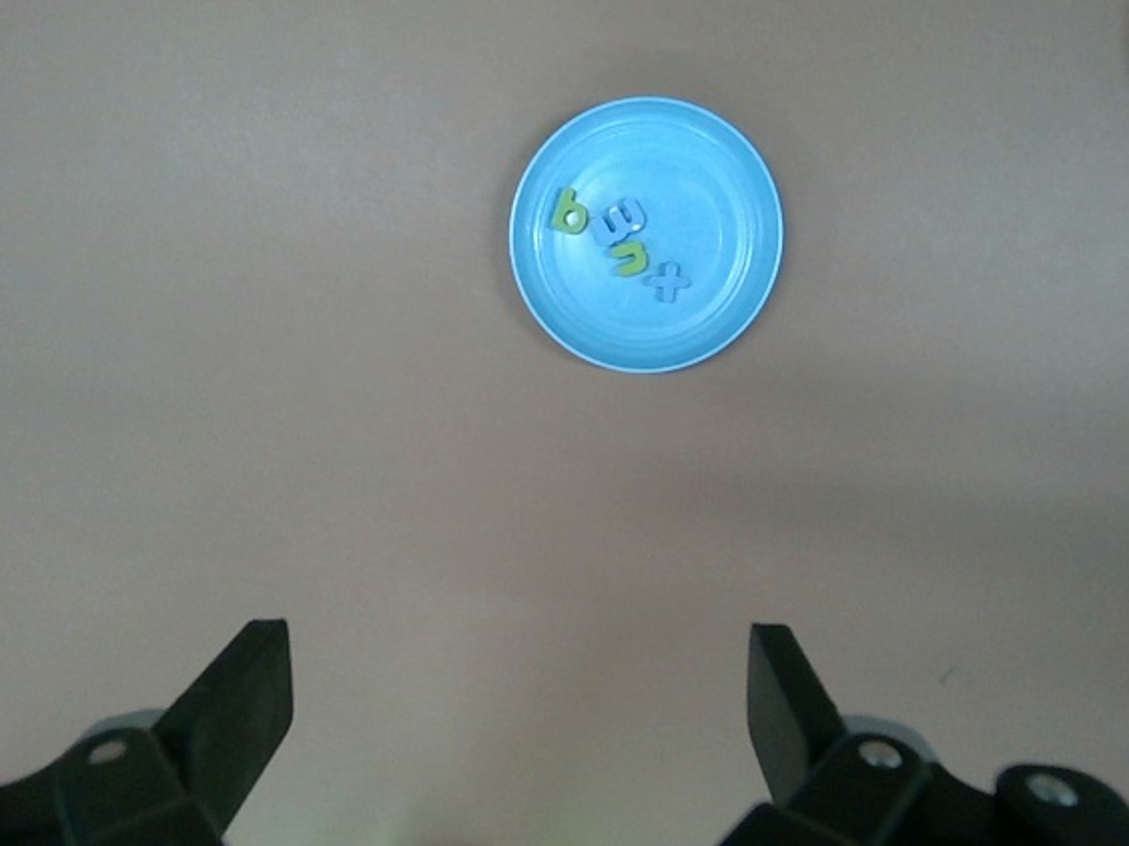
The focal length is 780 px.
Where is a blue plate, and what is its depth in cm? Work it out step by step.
Pixel: (648, 225)
Opposite edges: (645, 97), (645, 371)
Size in the image = 371 − 97 = 274 px
True size ≈ 19.9 cm
Distance = focal length × true size ÷ size in the image = 780 × 19.9 ÷ 274 = 56.6 cm
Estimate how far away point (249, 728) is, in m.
0.132
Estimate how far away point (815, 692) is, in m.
0.123
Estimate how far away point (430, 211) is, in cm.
59.4
